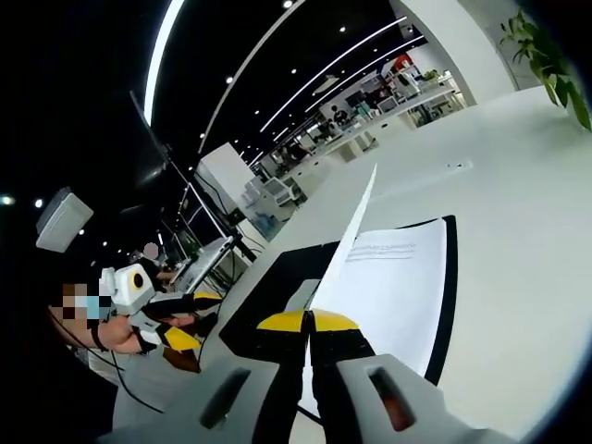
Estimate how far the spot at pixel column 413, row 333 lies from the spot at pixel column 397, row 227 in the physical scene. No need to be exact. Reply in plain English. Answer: About 9 inches apart.
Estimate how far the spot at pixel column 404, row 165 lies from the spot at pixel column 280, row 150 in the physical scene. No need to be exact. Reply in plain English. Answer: About 211 inches apart.
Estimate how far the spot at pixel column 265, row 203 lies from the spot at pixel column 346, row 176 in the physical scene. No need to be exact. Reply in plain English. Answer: About 128 inches apart.
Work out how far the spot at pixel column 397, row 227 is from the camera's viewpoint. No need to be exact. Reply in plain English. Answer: 13 inches, roughly.
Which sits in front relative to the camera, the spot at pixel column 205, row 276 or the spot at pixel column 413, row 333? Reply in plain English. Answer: The spot at pixel column 413, row 333 sits closer.
